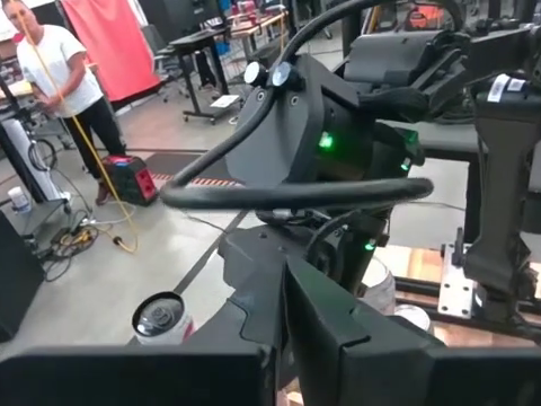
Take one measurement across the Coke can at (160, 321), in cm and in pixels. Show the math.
True size ≈ 5.1 cm
Edge pixels: (136, 334), (185, 310)
Size in the image = √((185 - 136)² + (334 - 310)²) = 55 px
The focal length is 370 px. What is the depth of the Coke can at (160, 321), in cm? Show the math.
Distance = focal length · true size / size in the image = 370 · 5.1 / 55 = 34.3 cm
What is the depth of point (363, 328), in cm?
6.3
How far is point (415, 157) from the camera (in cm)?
24.6
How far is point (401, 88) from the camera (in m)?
0.217
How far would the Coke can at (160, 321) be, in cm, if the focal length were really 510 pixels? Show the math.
Distance = focal length · true size / size in the image = 510 · 5.1 / 55 = 47.3 cm
